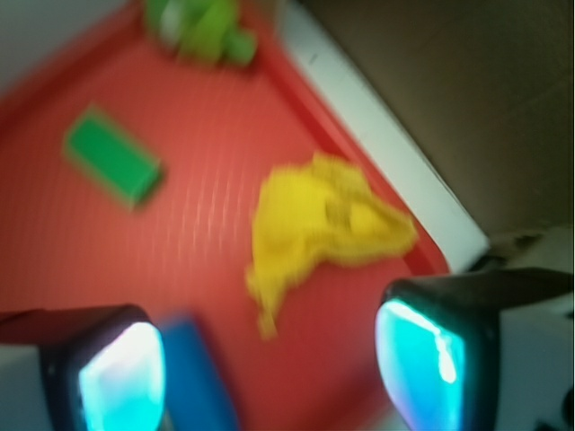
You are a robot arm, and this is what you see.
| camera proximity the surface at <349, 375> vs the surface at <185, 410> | the surface at <185, 410> |
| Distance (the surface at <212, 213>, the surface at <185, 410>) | 123 millimeters |
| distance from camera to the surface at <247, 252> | 205 millimeters |
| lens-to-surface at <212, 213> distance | 207 millimeters |
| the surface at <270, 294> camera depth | 198 millimeters |
